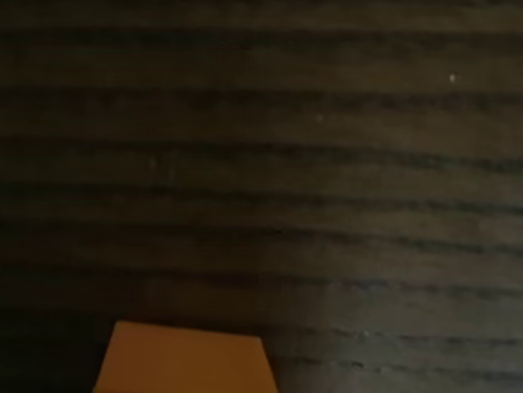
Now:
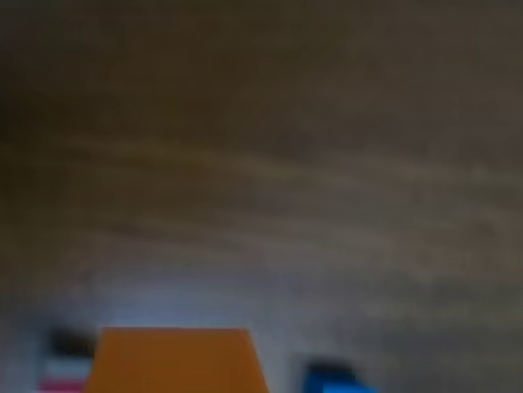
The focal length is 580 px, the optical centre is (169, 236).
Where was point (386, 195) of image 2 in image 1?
out of view
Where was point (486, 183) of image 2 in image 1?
out of view
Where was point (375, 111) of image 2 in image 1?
out of view
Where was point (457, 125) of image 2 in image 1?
out of view
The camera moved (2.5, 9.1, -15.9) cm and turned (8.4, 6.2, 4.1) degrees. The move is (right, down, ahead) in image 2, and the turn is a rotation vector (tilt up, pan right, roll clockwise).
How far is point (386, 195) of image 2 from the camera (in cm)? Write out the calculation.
Match in image 1: out of view, so can't triangulate
Estimated depth ≈ 27.8 cm
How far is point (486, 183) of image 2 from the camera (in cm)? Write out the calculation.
Match in image 1: out of view, so can't triangulate
Estimated depth ≈ 28.3 cm
